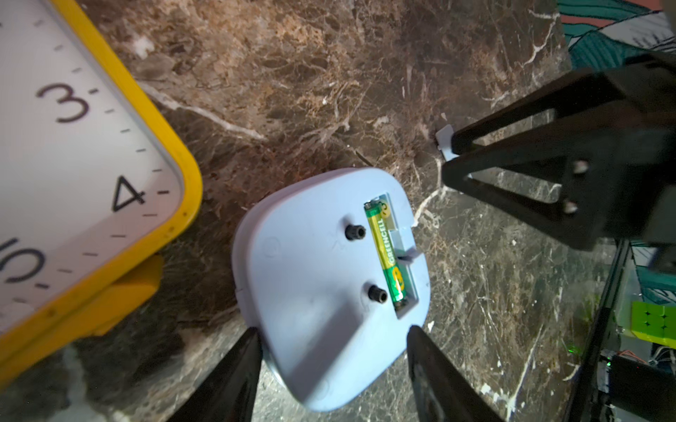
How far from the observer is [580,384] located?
1.066 ft

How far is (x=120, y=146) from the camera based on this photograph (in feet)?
0.250

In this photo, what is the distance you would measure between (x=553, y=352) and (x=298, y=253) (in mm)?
385

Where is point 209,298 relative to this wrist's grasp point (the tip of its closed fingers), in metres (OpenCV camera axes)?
(-0.058, -0.009, 0.017)

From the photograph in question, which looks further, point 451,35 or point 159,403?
point 451,35

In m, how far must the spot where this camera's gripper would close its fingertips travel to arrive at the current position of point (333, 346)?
0.006

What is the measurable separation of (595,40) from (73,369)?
716 millimetres

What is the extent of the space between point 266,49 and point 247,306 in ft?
0.409

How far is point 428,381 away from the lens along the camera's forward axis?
0.247ft

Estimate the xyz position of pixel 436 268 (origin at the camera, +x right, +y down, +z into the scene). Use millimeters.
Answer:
(85, 49, 194)

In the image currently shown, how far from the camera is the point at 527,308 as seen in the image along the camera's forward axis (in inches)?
10.47

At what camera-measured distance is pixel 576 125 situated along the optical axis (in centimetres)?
10.5

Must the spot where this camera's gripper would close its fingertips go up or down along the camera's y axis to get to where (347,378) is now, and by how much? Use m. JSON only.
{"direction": "down", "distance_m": 0.019}

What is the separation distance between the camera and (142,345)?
0.099m

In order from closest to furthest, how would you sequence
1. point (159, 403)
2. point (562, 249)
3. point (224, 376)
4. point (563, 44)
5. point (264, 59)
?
point (224, 376), point (159, 403), point (264, 59), point (562, 249), point (563, 44)

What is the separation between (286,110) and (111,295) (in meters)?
0.108

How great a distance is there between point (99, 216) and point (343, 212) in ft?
0.272

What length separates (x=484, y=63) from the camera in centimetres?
24.9

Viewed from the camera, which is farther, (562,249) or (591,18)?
(591,18)

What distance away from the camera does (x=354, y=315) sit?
0.105m

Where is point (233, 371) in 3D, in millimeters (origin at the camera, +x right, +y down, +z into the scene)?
(-30, 47, 72)

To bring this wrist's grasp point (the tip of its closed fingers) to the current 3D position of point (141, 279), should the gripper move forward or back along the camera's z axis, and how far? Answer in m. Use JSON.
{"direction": "back", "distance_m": 0.026}

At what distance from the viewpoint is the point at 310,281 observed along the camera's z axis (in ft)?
0.312

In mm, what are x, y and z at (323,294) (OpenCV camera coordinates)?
(-3, 35, 98)

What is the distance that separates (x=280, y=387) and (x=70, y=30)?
6.25 inches

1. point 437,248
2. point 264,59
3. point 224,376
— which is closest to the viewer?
point 224,376

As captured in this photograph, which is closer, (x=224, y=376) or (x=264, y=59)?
(x=224, y=376)
